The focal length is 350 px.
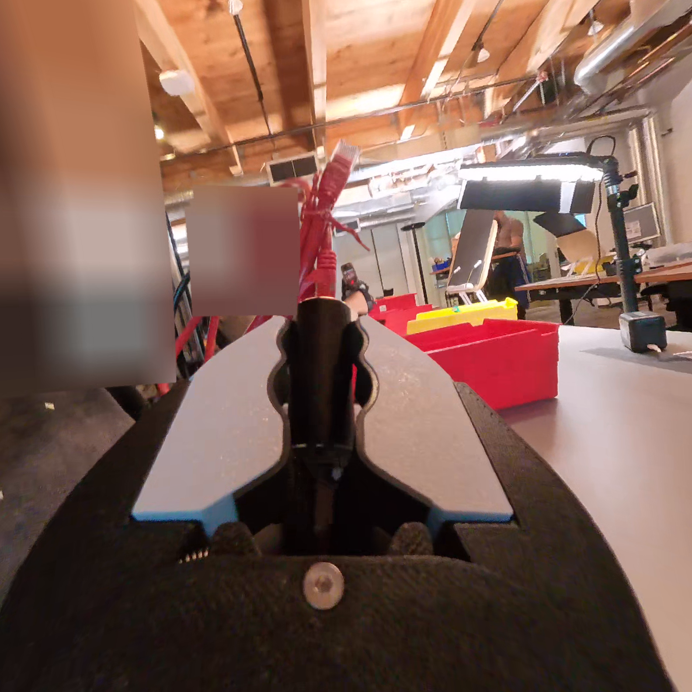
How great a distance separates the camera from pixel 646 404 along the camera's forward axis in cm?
44.5

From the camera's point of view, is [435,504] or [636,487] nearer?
[435,504]

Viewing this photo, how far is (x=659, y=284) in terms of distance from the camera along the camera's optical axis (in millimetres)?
2153

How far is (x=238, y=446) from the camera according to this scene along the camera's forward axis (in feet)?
0.243

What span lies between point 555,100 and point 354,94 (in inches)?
106.51

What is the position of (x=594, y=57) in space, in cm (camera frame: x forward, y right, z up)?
(364.9, 241.9, 285.0)

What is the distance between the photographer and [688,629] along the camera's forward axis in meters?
0.188

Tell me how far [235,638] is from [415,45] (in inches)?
198.22

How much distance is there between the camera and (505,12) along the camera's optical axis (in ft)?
12.087

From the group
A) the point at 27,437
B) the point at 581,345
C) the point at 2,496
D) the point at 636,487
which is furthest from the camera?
the point at 581,345

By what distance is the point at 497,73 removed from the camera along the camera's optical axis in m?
4.733

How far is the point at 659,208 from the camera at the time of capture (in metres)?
4.894

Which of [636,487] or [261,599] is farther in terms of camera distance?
[636,487]

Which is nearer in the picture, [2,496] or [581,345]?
[2,496]

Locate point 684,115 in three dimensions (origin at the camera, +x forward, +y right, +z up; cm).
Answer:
(455.5, 405.2, 279.3)

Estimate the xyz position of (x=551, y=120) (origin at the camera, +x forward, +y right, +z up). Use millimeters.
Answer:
(4895, 2698, 3010)

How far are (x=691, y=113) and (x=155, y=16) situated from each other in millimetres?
5836

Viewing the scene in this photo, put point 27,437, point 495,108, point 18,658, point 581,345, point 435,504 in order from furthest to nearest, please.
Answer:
point 495,108 → point 581,345 → point 27,437 → point 435,504 → point 18,658

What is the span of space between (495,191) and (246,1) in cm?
330.0

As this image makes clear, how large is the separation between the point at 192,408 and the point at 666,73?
6.883 metres

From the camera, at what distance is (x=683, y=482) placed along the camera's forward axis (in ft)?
0.971

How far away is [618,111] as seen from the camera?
468.3 cm
